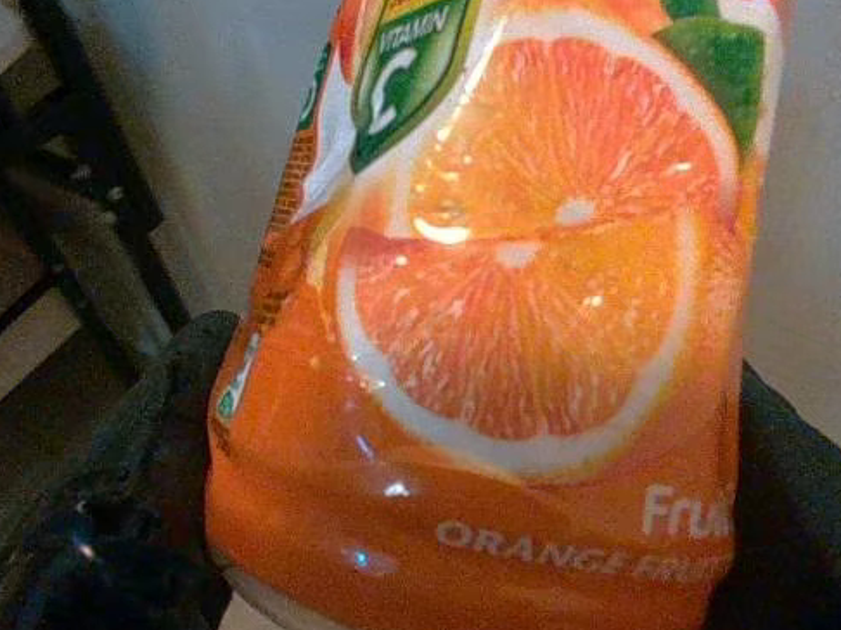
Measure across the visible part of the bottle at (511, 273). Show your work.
Physical size ≈ 4.5 cm
Endpoints: (268, 238), (740, 306)
Apparent size = √((740 - 268)² + (306 - 238)²) = 477 px
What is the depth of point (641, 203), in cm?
6.1
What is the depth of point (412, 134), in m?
0.063
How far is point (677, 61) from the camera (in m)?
0.062
